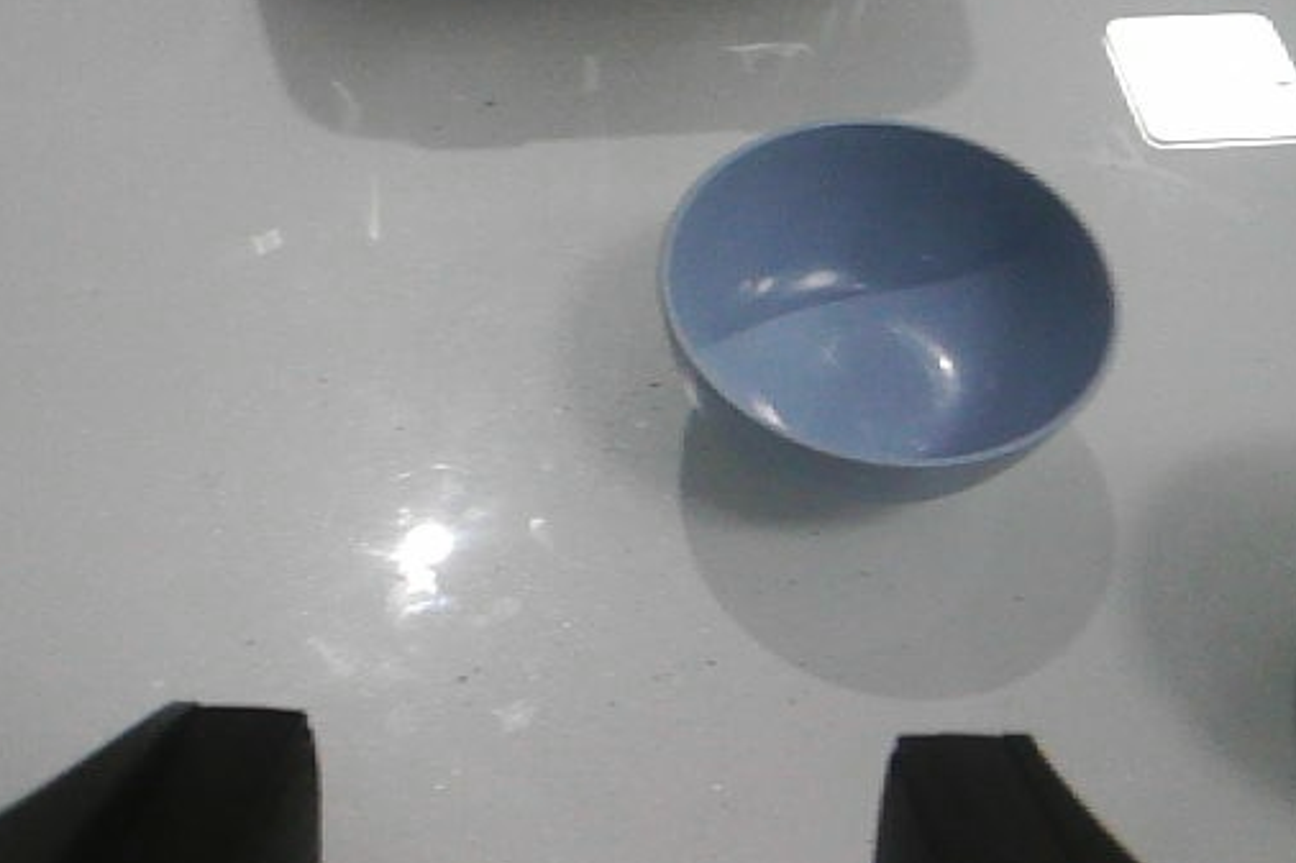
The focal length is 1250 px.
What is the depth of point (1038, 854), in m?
0.093
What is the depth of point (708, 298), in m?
0.406
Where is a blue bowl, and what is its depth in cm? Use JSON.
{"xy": [879, 290], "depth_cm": 42.8}
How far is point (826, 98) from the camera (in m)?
0.496
